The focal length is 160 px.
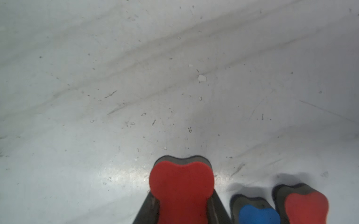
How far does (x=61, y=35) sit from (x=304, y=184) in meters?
0.273

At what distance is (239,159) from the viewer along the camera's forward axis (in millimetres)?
153

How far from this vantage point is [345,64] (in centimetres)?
14.7

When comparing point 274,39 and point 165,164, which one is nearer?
point 165,164

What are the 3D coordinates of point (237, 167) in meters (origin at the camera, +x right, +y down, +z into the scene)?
(0.056, 0.050, 0.153)

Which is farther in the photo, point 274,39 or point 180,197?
point 274,39

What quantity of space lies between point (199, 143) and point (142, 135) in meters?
0.056

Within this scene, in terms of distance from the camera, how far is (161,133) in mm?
155

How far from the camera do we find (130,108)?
0.155 metres

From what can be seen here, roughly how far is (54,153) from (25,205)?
5.7 cm

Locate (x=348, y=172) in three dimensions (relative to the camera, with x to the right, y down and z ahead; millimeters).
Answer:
(163, 53, 149)

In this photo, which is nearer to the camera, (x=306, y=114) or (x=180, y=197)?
(x=180, y=197)

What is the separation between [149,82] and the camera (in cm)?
15.4

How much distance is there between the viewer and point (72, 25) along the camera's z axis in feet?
0.509

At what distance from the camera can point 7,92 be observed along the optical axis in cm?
16.0

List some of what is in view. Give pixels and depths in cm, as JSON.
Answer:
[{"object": "loose blue eraser", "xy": [258, 222], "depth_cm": 13.1}, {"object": "held red eraser", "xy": [181, 180], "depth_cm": 8.3}]

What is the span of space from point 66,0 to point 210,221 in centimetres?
21.1

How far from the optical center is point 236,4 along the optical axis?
0.488 ft
